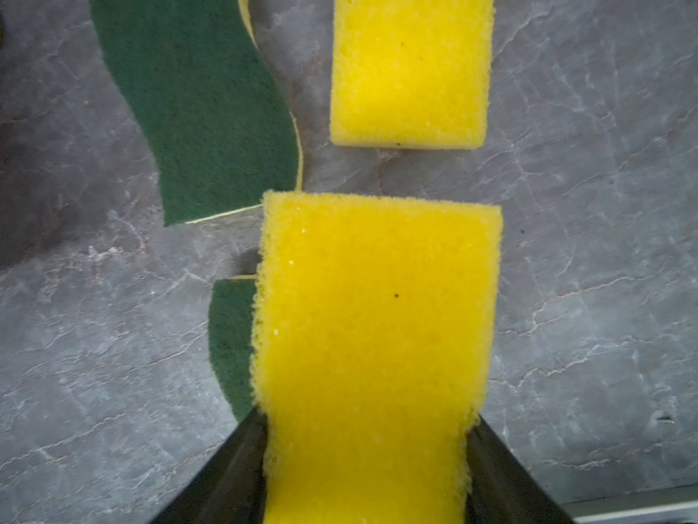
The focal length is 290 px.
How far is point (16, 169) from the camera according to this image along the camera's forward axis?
17.4cm

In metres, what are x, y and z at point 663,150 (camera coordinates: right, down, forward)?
(0.151, -0.050, 0.134)

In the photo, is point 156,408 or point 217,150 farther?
point 156,408

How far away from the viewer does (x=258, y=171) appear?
0.442 feet

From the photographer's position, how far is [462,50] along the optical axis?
0.393ft

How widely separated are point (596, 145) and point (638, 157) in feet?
0.07

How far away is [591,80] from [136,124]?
0.23 metres

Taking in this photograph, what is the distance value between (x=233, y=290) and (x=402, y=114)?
0.368 ft

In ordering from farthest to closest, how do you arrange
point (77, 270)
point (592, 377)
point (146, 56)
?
1. point (77, 270)
2. point (592, 377)
3. point (146, 56)

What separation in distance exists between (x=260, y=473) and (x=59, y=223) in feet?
0.61

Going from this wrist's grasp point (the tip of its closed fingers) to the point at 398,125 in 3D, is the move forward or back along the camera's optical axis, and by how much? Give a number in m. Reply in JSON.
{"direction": "forward", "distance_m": 0.033}

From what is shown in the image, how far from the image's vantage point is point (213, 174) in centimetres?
13.6

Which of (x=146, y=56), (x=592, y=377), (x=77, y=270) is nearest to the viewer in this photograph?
(x=146, y=56)

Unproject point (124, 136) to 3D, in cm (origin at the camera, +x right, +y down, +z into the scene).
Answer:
(-12.2, -6.4, 16.3)

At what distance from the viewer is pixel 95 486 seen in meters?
0.20

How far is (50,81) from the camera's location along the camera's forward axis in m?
0.16

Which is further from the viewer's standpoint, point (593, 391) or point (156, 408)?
point (156, 408)

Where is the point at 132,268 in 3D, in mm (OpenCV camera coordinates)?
(-126, 4, 176)

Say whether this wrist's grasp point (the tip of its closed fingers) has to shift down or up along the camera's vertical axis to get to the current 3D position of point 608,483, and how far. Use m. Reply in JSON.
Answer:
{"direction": "down", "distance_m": 0.069}

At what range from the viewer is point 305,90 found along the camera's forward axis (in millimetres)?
149

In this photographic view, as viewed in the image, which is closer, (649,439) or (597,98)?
(597,98)

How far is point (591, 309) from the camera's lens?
15.0 cm

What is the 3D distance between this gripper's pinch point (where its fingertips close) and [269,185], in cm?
9.9

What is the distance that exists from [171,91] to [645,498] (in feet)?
1.05

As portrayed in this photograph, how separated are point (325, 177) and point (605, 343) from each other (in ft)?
0.56

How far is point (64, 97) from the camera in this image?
16.4 cm

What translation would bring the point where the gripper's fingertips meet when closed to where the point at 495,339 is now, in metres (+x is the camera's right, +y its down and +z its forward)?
(0.076, -0.010, 0.062)
